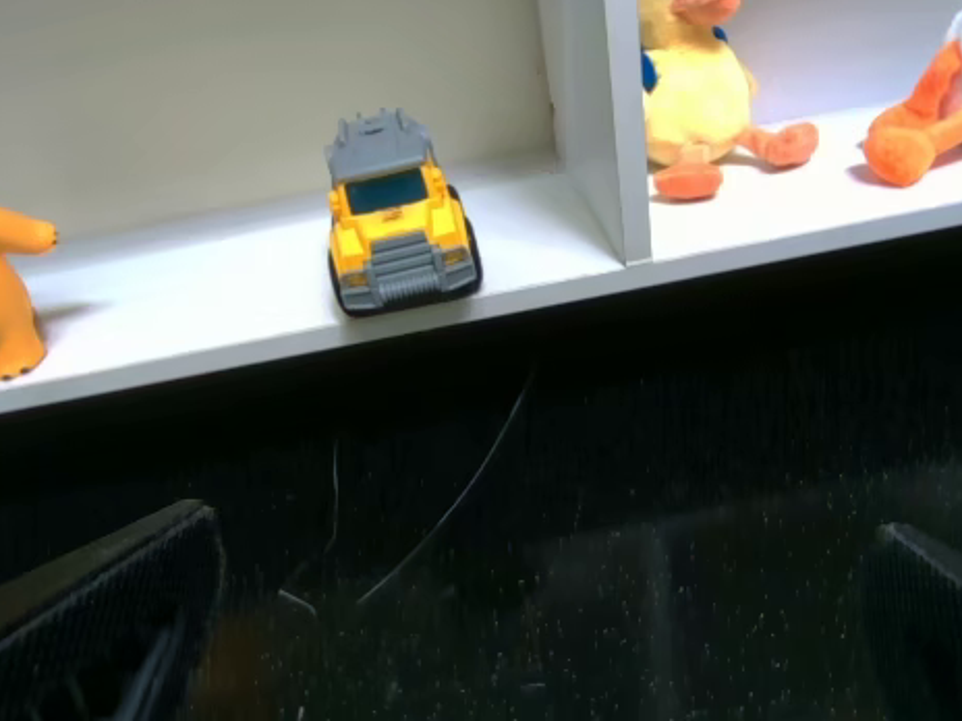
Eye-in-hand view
I need the width of the yellow toy truck. Report lengths in mm. Leave out the unit.
52
Distance of the yellow plush duck located at column 697, row 77 from the lens, in mm? Leave out the unit.
341
So how far is the yellow plush duck located at column 697, row 77 from the yellow toy truck located at column 403, row 262, in mm? Leave out the unit.
189
